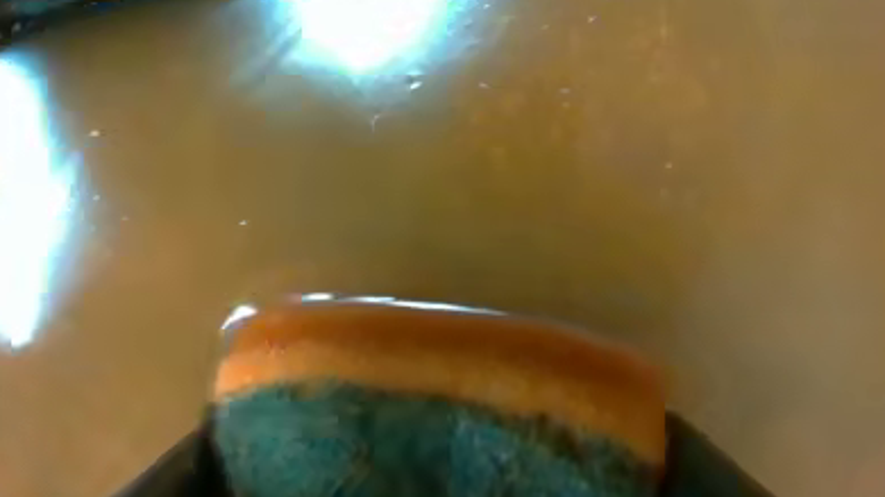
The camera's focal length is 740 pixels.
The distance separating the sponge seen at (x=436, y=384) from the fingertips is 2 centimetres.
